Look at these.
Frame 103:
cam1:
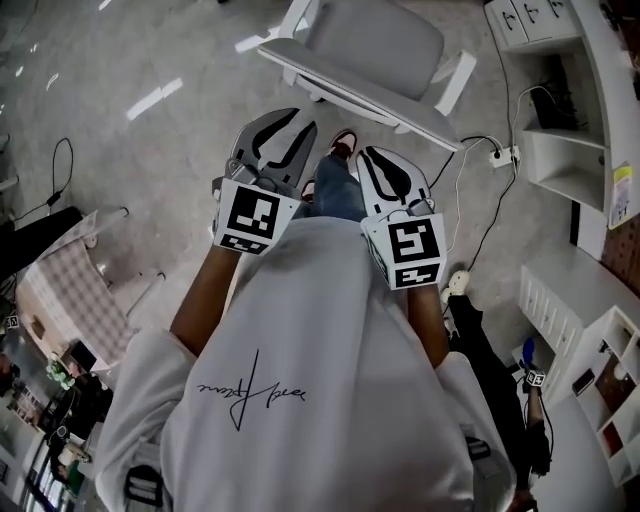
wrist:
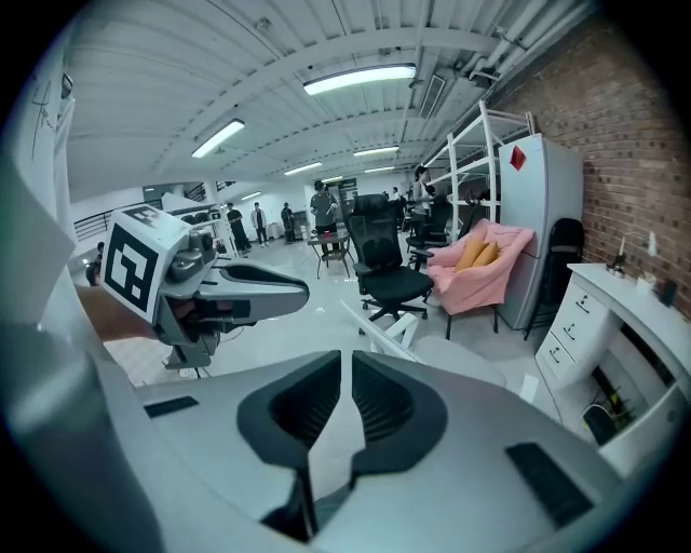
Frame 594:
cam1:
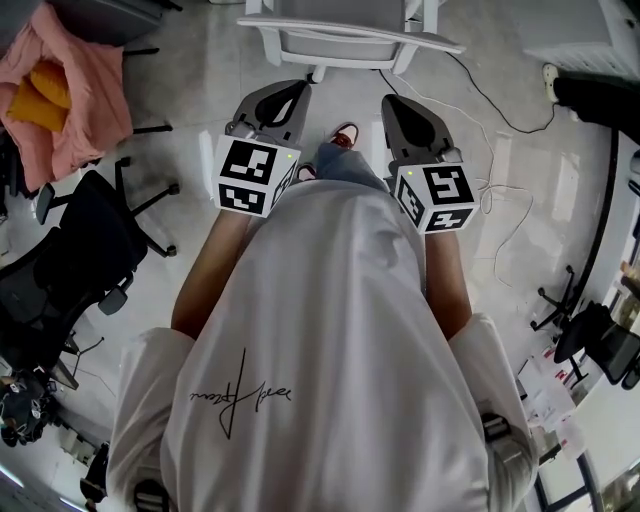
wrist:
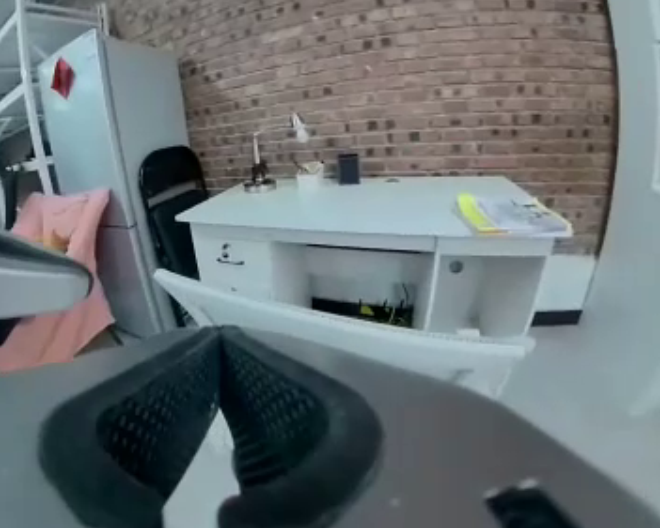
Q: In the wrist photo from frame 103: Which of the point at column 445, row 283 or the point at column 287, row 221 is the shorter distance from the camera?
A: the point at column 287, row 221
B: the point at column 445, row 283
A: B: the point at column 445, row 283
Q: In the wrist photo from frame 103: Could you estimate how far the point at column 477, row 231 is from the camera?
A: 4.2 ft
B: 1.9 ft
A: A: 4.2 ft
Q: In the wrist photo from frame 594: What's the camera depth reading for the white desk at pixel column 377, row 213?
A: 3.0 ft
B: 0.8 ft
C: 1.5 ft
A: A: 3.0 ft
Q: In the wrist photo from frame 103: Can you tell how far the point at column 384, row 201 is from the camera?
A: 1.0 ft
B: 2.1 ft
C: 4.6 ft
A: C: 4.6 ft
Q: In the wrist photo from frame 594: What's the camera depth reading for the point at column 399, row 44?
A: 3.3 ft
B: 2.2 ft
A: A: 3.3 ft
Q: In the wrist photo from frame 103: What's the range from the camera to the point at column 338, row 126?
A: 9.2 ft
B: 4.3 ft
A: A: 9.2 ft
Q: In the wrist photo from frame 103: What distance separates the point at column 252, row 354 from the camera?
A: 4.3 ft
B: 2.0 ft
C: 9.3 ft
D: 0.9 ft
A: A: 4.3 ft
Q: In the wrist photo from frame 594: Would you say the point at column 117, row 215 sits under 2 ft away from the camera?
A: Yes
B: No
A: B: No
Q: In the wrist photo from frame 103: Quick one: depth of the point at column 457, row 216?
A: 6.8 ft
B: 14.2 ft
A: A: 6.8 ft
